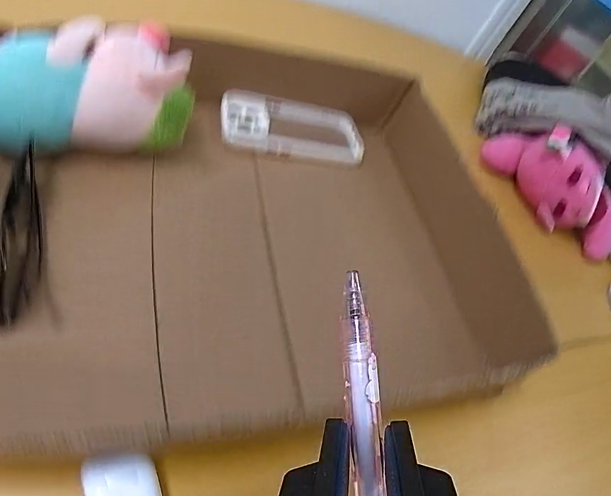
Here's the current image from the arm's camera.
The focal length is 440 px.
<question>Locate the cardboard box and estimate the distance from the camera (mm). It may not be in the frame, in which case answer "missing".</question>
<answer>(226, 270), 311 mm</answer>
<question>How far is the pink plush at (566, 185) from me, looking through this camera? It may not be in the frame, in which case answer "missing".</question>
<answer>Approx. 485 mm.</answer>
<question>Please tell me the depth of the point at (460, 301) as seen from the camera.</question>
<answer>Approx. 366 mm.</answer>
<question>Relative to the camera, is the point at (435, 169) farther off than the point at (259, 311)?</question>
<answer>Yes.</answer>
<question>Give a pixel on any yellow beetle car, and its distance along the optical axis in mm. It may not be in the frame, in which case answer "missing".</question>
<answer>missing</answer>
